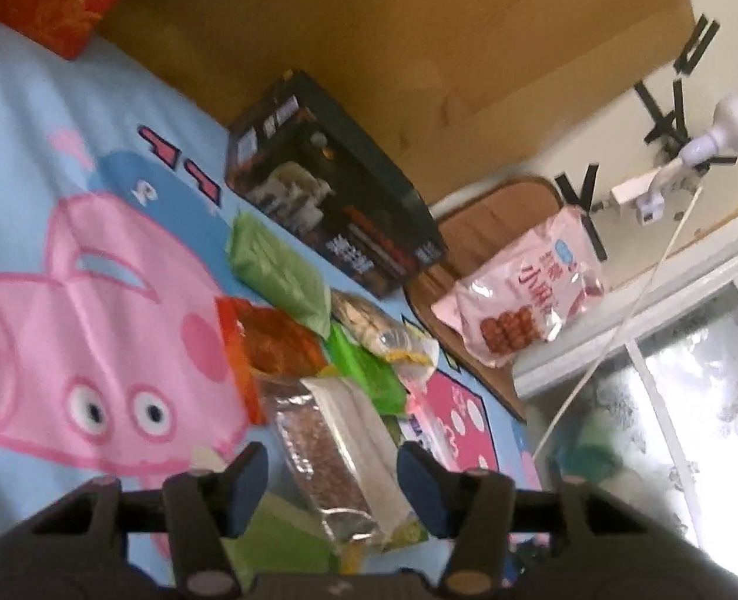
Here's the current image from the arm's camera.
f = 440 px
At what distance from the camera does the spot at (x=396, y=389) appear (cm)? -> ~29.8 cm
At what distance from the camera does the spot at (x=646, y=148) appear (cm)? -> ~49.6 cm
At what distance from the camera does the spot at (x=583, y=296) appear (cm)? -> ~59.2 cm
At what distance from the camera does the spot at (x=473, y=140) appear (cm)? -> ~45.4 cm
At what distance from the camera does the spot at (x=603, y=194) appear (cm)? -> ~55.0 cm
At what distance from the camera does the spot at (x=247, y=80) appear (cm)? -> ~36.1 cm
What's the camera's distance to the spot at (x=90, y=300) (cm)? -> ~15.2 cm
